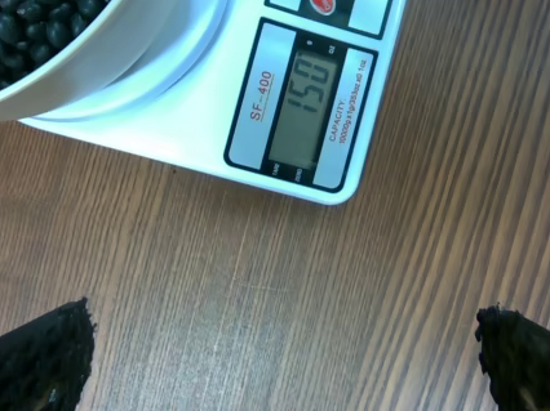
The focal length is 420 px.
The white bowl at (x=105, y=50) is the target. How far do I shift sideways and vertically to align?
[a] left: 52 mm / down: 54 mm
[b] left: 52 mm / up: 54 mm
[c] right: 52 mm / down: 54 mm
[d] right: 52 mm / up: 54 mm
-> b
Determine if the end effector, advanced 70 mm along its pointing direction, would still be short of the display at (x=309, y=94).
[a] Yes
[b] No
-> a
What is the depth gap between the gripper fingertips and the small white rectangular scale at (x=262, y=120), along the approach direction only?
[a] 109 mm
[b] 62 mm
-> a
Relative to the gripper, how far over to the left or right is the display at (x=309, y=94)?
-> Right: 6 mm.
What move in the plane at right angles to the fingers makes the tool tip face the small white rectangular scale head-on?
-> Left: 15 mm / up: 14 mm.
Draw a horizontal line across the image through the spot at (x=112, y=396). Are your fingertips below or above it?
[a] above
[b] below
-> a
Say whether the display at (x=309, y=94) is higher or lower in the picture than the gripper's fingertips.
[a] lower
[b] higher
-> b
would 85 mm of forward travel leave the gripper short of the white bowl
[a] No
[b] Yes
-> a
